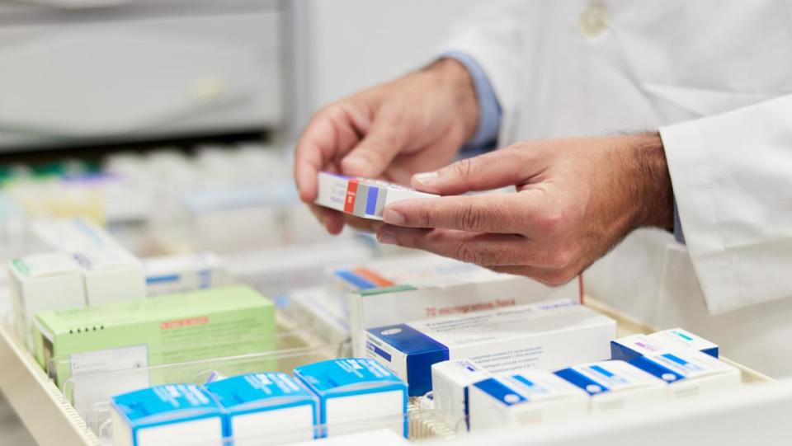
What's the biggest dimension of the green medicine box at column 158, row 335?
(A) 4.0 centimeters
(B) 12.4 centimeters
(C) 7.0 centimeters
B
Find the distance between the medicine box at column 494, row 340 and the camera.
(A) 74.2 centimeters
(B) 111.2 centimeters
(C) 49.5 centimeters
A
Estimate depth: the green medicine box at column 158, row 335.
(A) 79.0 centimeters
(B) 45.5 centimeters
A
